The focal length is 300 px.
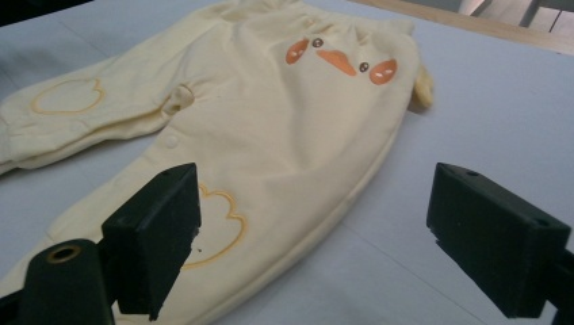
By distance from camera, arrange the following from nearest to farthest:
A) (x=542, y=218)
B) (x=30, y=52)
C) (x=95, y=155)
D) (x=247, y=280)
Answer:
1. (x=542, y=218)
2. (x=247, y=280)
3. (x=95, y=155)
4. (x=30, y=52)

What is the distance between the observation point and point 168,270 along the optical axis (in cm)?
7.4

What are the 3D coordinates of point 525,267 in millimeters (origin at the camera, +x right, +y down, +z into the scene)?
(52, 23, 64)

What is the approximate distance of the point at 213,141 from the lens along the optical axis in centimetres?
21.2

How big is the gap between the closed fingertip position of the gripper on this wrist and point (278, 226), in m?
0.066

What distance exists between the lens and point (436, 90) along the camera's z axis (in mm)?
274

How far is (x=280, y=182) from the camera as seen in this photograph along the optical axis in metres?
0.203

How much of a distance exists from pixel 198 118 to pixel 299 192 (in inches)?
3.84

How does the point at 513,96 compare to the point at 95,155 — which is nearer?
the point at 95,155

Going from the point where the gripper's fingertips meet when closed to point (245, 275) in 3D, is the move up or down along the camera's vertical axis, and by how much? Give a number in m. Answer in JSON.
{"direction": "down", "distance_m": 0.051}

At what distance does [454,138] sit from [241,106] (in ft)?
0.557

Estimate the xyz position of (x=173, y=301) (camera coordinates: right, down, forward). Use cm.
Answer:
(-5.7, 7.1, 14.8)

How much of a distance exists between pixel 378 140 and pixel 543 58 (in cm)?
24.0

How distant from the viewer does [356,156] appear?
0.199m

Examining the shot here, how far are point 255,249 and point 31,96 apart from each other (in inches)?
10.02

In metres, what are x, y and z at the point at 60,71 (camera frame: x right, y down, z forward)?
(-0.254, -0.102, 0.328)

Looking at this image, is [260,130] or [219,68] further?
[219,68]

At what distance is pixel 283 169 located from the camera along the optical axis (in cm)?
21.2

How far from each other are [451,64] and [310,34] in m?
0.149

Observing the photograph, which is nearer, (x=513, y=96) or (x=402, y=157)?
(x=402, y=157)

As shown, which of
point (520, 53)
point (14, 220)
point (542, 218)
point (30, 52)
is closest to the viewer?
point (542, 218)

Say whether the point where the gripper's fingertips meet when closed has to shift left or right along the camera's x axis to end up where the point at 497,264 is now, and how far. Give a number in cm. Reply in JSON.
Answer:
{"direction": "right", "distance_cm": 4.2}

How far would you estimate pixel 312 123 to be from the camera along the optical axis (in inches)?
9.09

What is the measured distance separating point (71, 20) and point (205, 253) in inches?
17.64

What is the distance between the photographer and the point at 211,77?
259mm

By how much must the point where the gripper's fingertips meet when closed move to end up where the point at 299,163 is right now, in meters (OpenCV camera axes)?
(0.001, -0.006, 0.103)

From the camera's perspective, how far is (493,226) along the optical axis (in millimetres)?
71
